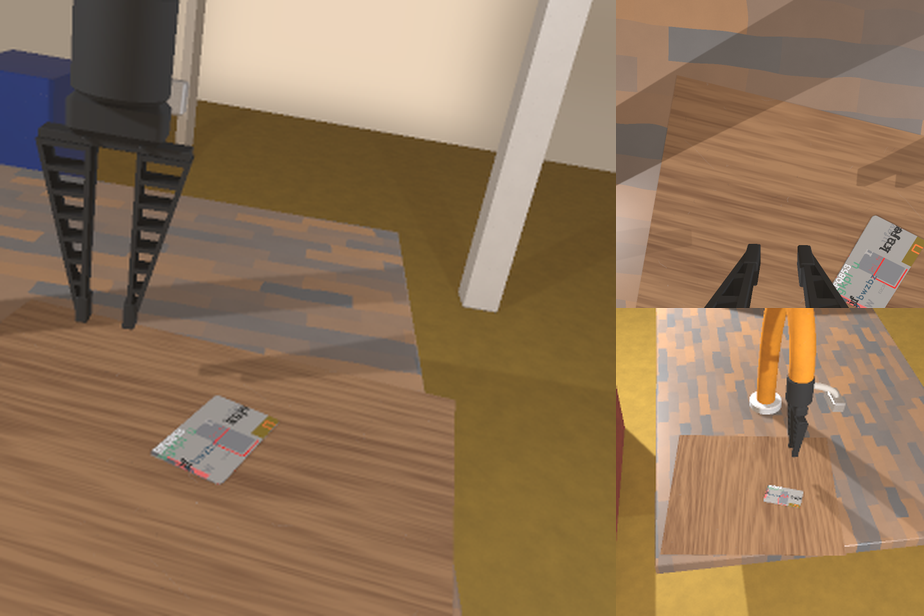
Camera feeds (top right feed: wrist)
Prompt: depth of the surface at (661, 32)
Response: 183 mm

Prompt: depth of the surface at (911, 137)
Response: 177 mm

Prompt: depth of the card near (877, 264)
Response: 191 mm

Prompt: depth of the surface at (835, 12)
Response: 170 mm

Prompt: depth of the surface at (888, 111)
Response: 176 mm

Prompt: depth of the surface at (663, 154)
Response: 194 mm

